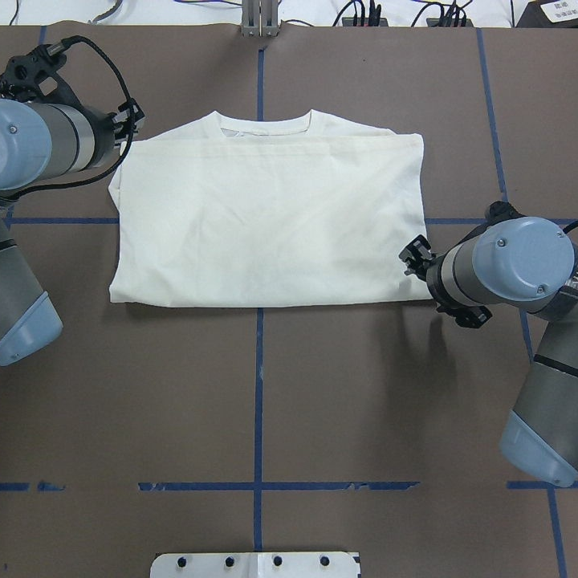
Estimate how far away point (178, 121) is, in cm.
97.2
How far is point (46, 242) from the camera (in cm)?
88.8
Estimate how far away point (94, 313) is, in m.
0.847
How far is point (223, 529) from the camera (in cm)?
73.9
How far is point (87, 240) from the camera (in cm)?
88.8
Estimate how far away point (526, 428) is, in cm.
54.6
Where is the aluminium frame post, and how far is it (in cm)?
(259, 18), 99.3 cm
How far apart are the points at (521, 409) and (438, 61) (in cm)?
71.1
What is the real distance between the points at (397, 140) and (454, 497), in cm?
56.3
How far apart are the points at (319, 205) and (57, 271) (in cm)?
42.3
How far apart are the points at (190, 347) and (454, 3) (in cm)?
88.8
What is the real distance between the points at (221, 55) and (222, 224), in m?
0.354
